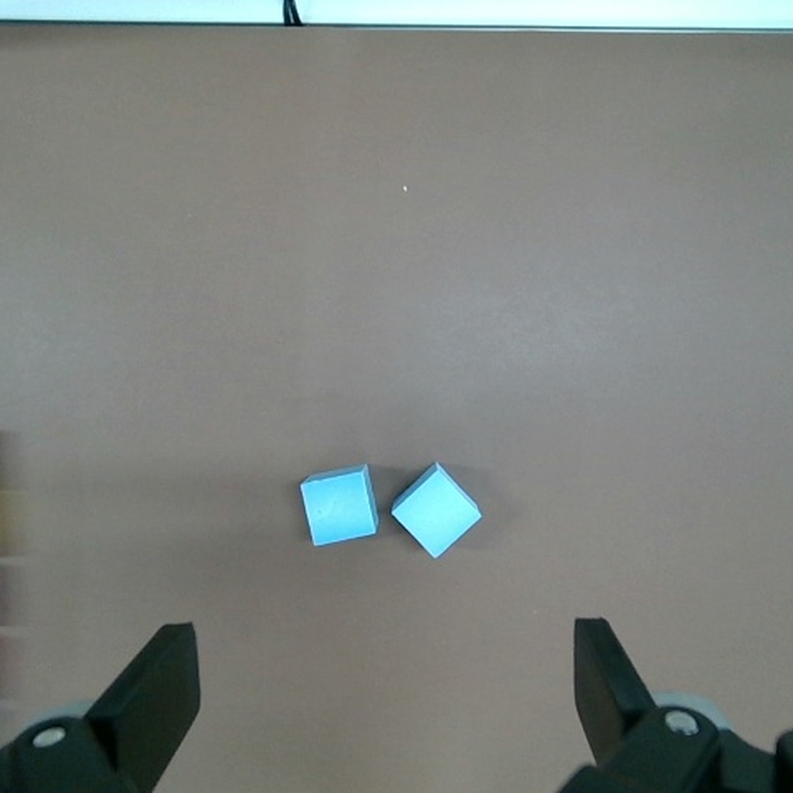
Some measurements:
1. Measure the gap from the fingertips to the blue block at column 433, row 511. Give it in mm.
442
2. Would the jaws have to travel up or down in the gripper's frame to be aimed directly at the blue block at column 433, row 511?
down
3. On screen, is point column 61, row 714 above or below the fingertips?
below
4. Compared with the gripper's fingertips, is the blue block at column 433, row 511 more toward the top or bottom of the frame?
top
